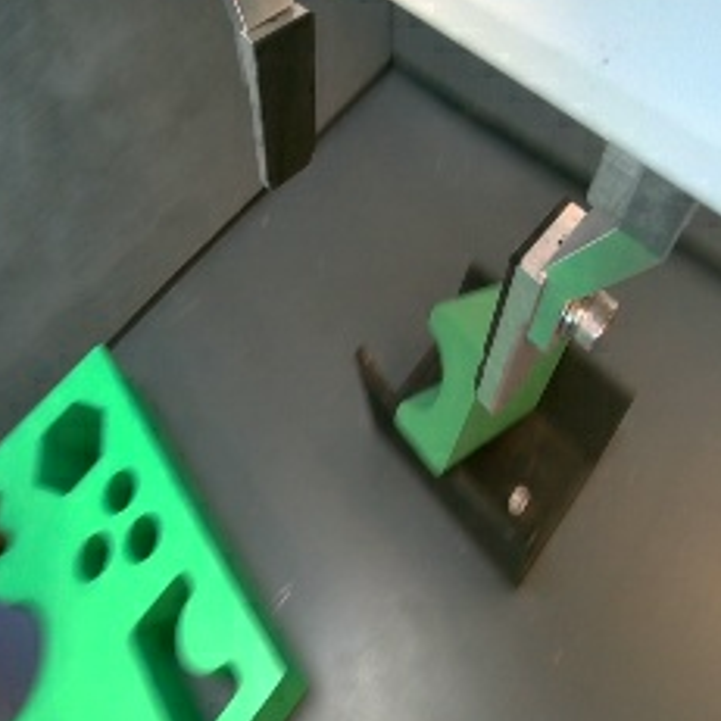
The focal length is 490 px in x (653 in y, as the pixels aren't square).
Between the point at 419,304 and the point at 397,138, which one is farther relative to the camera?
the point at 397,138

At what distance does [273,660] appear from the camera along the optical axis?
24.8 cm

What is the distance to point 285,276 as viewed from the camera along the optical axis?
41.4 cm

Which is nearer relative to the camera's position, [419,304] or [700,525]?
[700,525]

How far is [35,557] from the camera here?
0.295 m

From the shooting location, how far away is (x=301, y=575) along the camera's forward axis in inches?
12.33

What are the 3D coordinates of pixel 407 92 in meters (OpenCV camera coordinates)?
(0.046, -0.199, 0.480)

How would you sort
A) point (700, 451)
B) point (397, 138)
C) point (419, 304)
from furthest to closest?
point (397, 138)
point (419, 304)
point (700, 451)

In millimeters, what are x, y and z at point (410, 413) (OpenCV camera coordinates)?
(27, 21, 263)

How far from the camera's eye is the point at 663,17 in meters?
0.061

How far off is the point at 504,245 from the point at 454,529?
0.175m

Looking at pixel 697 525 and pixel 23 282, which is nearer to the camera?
pixel 697 525

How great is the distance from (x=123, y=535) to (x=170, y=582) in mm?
41

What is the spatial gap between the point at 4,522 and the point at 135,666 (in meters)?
0.128

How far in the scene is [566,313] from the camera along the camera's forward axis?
0.340 feet

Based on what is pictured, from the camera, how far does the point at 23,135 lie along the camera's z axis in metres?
0.375

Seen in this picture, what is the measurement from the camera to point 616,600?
27.6cm

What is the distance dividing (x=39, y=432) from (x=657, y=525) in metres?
0.401

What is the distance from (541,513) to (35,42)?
452 millimetres

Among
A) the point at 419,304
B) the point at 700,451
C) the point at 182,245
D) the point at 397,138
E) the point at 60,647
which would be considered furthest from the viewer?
the point at 397,138

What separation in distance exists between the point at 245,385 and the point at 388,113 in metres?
0.245

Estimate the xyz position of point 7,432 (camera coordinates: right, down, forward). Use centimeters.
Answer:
(-28.8, 4.4, 38.9)

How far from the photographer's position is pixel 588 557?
0.945 ft
